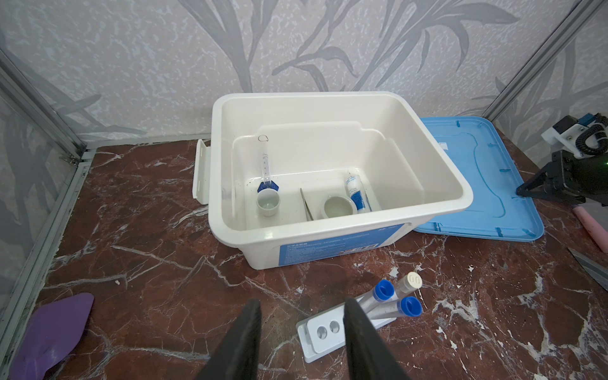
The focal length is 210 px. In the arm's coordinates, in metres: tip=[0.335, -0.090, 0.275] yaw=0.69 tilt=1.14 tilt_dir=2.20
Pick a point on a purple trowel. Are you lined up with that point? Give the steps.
Purple trowel: pixel (52, 328)
Going straight down, the gripper lands at: (278, 352)
Error right in the image ≈ -0.294 m
Error up in the image ≈ 0.025 m
Image right, in the arm's axes = (cos(yaw), sin(yaw)) = (cos(0.69), sin(0.69)) = (0.771, 0.637)
Image up, in the arm's axes = (-sin(yaw), cos(yaw)) = (-0.637, 0.771)
Move = error right × image right + error up × image up = -0.294 × (0.771, 0.637) + 0.025 × (-0.637, 0.771) = (-0.243, -0.168) m
Goal = tip + move = (0.335, -0.090) + (-0.243, -0.168) = (0.092, -0.258) m
Length of the move = √((-0.243)² + (-0.168)²) = 0.295 m
Lined up (within 0.02 m)? 0.295 ≥ 0.02, so no
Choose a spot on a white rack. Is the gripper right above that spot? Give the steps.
White rack: pixel (324, 332)
Going straight down, the gripper lands at: (278, 352)
Error right in the image ≈ 0.058 m
Error up in the image ≈ 0.018 m
Image right, in the arm's axes = (cos(yaw), sin(yaw)) = (cos(0.69), sin(0.69)) = (0.771, 0.637)
Image up, in the arm's axes = (-sin(yaw), cos(yaw)) = (-0.637, 0.771)
Move = error right × image right + error up × image up = 0.058 × (0.771, 0.637) + 0.018 × (-0.637, 0.771) = (0.033, 0.051) m
Goal = tip + move = (0.335, -0.090) + (0.033, 0.051) = (0.368, -0.039) m
Length of the move = √(0.033² + 0.051²) = 0.061 m
Lined up (within 0.02 m)? 0.061 ≥ 0.02, so no
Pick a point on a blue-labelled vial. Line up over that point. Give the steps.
Blue-labelled vial: pixel (355, 194)
Going straight down, the gripper lands at: (278, 352)
Error right in the image ≈ 0.140 m
Error up in the image ≈ 0.241 m
Image right, in the arm's axes = (cos(yaw), sin(yaw)) = (cos(0.69), sin(0.69)) = (0.771, 0.637)
Image up, in the arm's axes = (-sin(yaw), cos(yaw)) = (-0.637, 0.771)
Move = error right × image right + error up × image up = 0.140 × (0.771, 0.637) + 0.241 × (-0.637, 0.771) = (-0.046, 0.275) m
Goal = tip + move = (0.335, -0.090) + (-0.046, 0.275) = (0.289, 0.185) m
Length of the move = √((-0.046)² + 0.275²) = 0.279 m
Already lined up (within 0.02 m)? 0.279 ≥ 0.02, so no
